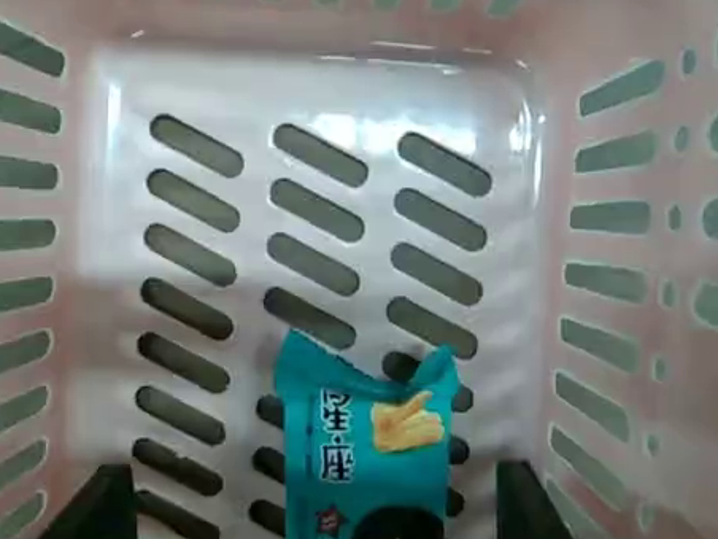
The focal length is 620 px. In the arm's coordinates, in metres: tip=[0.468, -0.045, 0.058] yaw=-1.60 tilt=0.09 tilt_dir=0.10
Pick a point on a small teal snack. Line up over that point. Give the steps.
Small teal snack: at (367, 488)
Spot straight below the gripper: (324, 446)
Offset right in the image ~ 0.012 m
Offset up in the image ~ -0.012 m
Image right, in the arm's axes = (cos(yaw), sin(yaw)) = (cos(-1.60), sin(-1.60)) = (-0.029, -1.000)
Image up, in the arm's axes = (-sin(yaw), cos(yaw)) = (1.000, -0.029)
Move = offset right * image right + offset up * image up = 0.012 * (-0.029, -1.000) + (-0.012) * (1.000, -0.029) = (-0.012, -0.012) m
New position = tip + move = (0.468, -0.045) + (-0.012, -0.012) = (0.456, -0.057) m
Distance to move = sqrt((-0.012)**2 + (-0.012)**2) = 0.017 m
Lined up before the move (within 0.02 m)? 0.017 < 0.02, so yes
